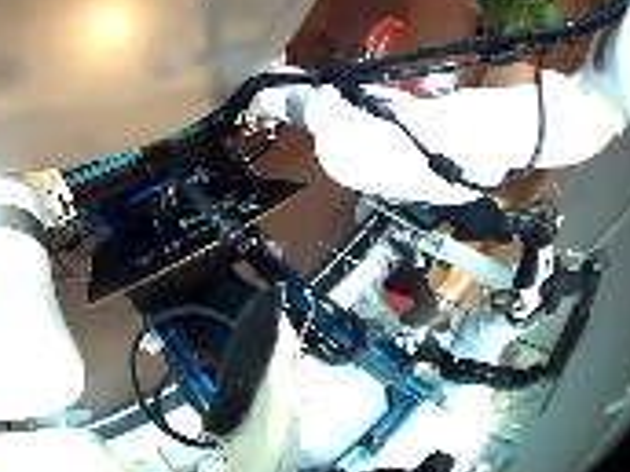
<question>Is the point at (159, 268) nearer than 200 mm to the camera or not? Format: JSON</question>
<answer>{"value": false}</answer>
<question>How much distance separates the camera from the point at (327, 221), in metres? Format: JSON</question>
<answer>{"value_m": 2.89}</answer>
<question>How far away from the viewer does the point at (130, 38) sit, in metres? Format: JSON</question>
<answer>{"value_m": 0.20}</answer>
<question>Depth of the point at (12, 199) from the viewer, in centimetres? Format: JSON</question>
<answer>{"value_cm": 19}</answer>
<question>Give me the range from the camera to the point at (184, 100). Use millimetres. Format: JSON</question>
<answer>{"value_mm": 306}</answer>
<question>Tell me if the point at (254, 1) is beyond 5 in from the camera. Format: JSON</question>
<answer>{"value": true}</answer>
